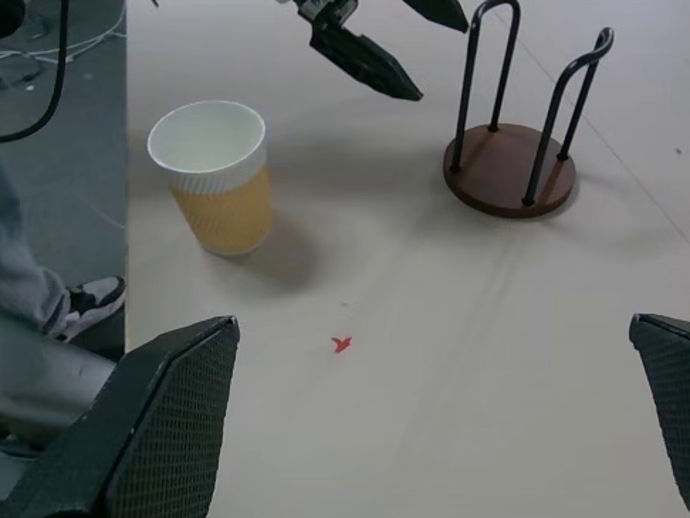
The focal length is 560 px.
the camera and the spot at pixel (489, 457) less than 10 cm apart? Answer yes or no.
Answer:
No.
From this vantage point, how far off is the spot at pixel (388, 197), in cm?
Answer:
42.8 cm.
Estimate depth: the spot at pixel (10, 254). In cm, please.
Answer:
102.4 cm.
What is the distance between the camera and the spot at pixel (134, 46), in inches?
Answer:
23.3 in.
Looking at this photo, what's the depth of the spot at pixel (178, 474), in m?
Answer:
0.074 m.
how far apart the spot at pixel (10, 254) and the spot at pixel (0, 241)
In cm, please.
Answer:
3.6 cm.
